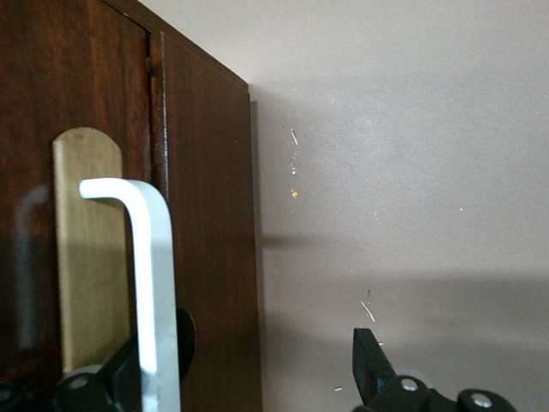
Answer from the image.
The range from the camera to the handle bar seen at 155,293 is 0.117 meters.
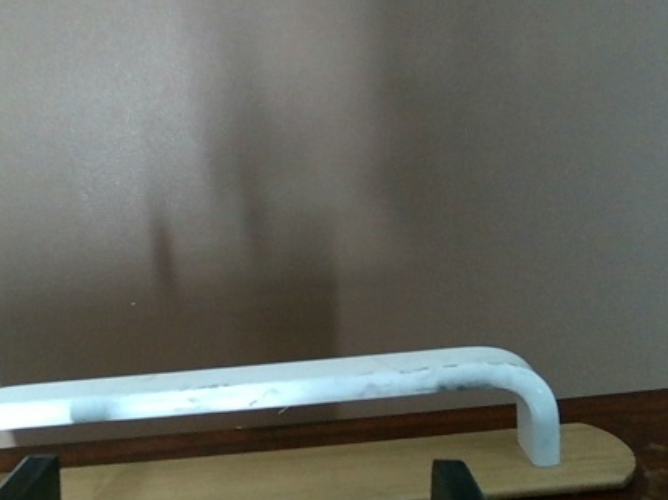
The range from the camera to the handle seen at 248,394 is 0.166 meters.
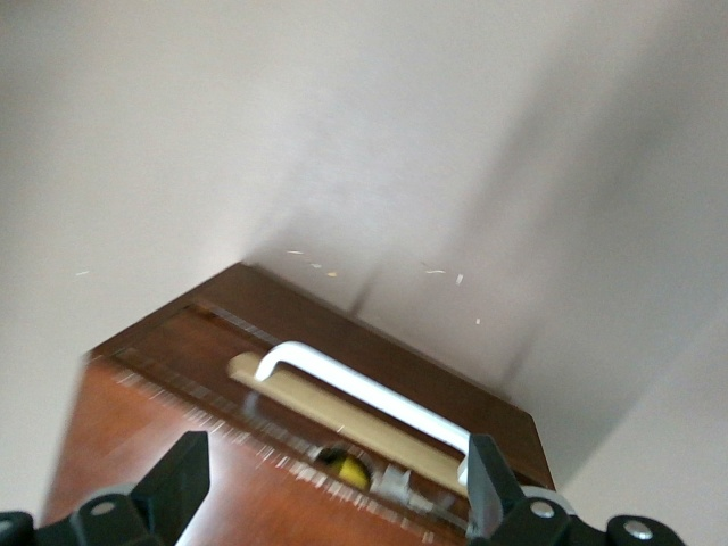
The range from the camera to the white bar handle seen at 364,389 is 0.293 meters.
